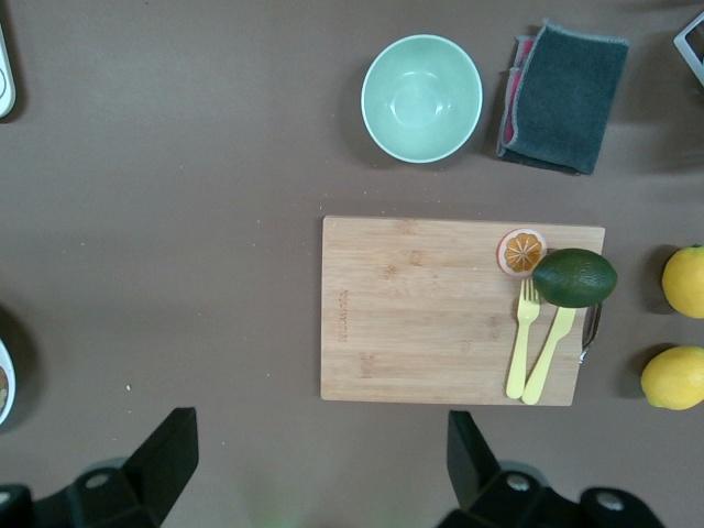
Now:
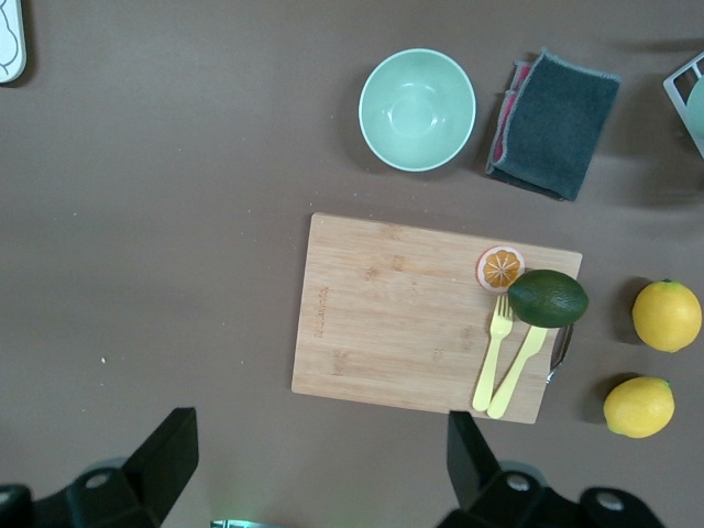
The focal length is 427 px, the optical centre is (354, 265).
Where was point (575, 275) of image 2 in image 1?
[600, 250]
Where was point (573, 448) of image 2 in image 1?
[613, 425]
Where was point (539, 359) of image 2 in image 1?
[570, 339]
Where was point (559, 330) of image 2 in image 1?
[588, 308]
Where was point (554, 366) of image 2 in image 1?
[586, 345]
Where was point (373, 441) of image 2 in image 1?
[408, 440]
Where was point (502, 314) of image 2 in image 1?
[528, 298]
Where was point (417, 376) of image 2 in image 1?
[447, 370]
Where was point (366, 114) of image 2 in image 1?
[369, 109]
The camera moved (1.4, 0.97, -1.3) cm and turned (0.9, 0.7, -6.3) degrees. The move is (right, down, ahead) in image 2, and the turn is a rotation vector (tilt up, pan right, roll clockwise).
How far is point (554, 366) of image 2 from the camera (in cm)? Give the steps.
Same point in image 1: (586, 345)
Lens distortion: small
Without the rotation = (586, 345) rotated by (-0.9, -0.7, 6.3) degrees = (570, 376)
Shift in x = 570 - 554 = 16 px
Pixels from centre = 570 - 354 = 216 px
Depth = (focal length × move right - pixels from centre × move ahead) / shift = (427 × 1.4 - 216 × (-1.3)) / 16 = (597.8 - (-280.8)) / 16 = 878.6 / 16 = 54.9 cm
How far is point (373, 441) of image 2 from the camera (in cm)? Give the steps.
Same point in image 1: (408, 440)
Lens distortion: small
Without the rotation = (408, 440) rotated by (-0.9, -0.7, 6.3) degrees = (383, 452)
Shift in y = 452 - 441 = 11 px
Pixels from centre = 452 - 265 = 187 px
Depth = (focal length × move down - pixels from centre × move ahead) / shift = (427 × 0.97 - 187 × (-1.3)) / 11 = (414.19 - (-243.1)) / 11 = 657.29 / 11 = 59.8 cm
